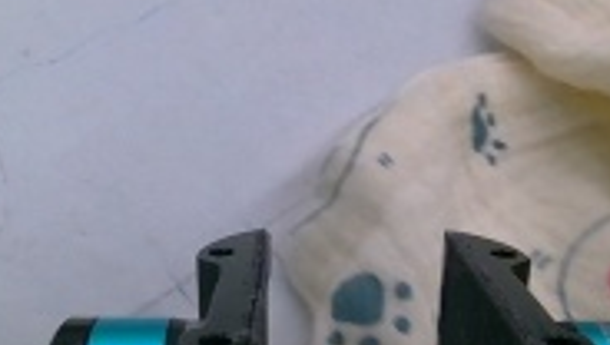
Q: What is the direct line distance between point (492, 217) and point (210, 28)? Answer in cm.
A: 7.8 centimetres
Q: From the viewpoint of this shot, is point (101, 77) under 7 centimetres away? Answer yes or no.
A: no
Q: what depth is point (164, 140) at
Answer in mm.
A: 152 millimetres
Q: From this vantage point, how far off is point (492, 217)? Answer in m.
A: 0.156 metres
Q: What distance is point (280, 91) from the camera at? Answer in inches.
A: 6.6 inches
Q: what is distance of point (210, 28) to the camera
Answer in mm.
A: 174 millimetres
